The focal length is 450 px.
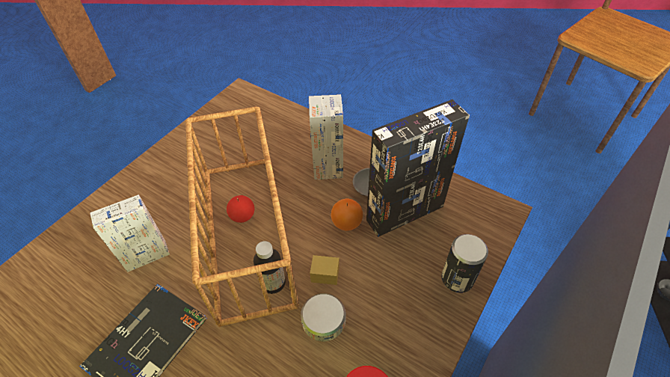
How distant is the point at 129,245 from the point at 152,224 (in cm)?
6.8

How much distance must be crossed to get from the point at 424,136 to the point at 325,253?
33.8cm

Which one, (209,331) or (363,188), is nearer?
(209,331)

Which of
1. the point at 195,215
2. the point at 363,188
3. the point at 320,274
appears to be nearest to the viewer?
the point at 195,215

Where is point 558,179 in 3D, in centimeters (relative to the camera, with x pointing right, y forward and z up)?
(105.5, 211.0, 4.1)

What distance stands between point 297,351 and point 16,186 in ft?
6.50

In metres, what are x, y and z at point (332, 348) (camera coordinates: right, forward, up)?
(-0.005, 0.832, -0.299)

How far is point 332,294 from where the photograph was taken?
0.90 metres

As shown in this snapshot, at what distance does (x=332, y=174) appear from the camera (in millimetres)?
1082

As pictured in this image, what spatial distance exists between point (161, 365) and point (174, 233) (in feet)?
0.98

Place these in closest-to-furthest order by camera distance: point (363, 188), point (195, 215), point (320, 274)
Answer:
point (195, 215), point (320, 274), point (363, 188)

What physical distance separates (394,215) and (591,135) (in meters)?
1.83

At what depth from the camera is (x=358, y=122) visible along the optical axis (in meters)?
2.38

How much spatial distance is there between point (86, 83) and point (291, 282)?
2314 mm

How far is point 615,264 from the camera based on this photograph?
571mm

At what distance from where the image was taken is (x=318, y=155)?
3.367 ft

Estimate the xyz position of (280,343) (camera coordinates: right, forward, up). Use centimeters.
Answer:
(-10.3, 84.0, -29.2)

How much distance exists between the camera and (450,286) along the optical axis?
0.89 m

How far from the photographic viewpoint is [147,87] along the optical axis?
2600mm

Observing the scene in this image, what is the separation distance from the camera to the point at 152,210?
1.04 metres

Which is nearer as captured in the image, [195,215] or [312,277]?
[195,215]

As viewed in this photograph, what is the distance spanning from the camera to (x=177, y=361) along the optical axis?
0.82 metres
